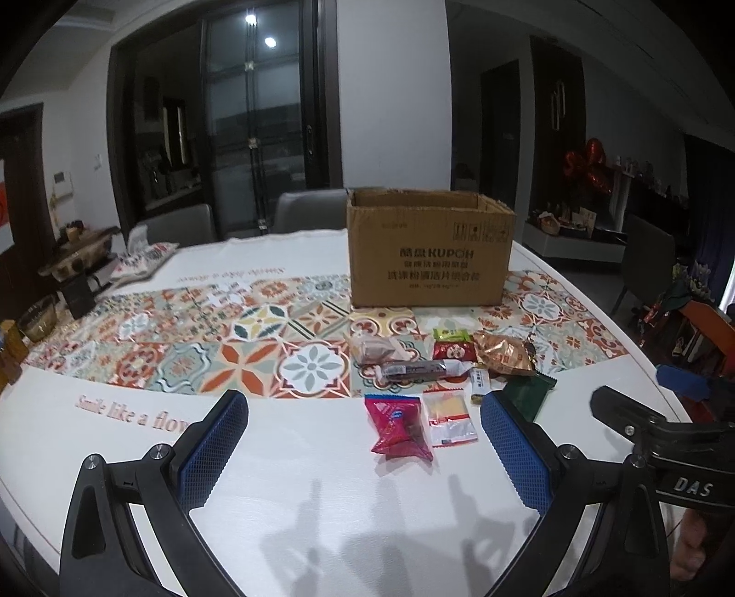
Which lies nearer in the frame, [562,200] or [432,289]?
[432,289]

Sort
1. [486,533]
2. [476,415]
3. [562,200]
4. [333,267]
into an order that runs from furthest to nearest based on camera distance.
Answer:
1. [562,200]
2. [333,267]
3. [476,415]
4. [486,533]

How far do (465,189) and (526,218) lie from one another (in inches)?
49.09

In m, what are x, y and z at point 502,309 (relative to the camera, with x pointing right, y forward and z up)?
(0.219, 0.409, 0.005)

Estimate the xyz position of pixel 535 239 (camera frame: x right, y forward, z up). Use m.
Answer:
(1.526, 2.121, 0.644)

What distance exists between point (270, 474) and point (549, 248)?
8.367 ft

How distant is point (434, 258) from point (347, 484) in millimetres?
293

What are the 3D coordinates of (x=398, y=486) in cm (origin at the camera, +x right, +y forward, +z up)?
(2.8, 19.8, -14.2)

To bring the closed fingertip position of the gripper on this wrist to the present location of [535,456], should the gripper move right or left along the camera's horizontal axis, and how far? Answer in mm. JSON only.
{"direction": "right", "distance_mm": 50}

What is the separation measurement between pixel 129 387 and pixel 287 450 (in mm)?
254

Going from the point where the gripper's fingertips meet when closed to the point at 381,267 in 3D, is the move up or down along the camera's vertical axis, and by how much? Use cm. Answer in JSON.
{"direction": "up", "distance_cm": 9.6}

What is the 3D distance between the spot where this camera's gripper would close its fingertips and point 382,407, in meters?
0.117

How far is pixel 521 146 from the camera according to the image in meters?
2.105

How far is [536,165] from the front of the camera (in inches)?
77.47

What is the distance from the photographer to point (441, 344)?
1.046 feet

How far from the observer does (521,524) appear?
0.152 meters

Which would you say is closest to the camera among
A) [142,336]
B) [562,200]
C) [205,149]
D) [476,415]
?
[476,415]

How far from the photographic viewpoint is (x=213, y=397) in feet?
0.906

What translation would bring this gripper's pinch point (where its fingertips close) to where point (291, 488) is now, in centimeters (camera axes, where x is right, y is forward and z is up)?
(-6.0, 6.5, -11.1)

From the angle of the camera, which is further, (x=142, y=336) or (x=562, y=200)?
(x=562, y=200)

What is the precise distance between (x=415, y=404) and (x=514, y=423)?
177 mm

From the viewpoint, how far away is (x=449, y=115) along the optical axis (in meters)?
1.196

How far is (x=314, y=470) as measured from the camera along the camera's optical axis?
212mm

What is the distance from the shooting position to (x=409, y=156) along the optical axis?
1327mm

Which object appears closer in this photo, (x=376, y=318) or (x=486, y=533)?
(x=486, y=533)

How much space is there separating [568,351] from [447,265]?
0.705 ft

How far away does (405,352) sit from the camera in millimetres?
325
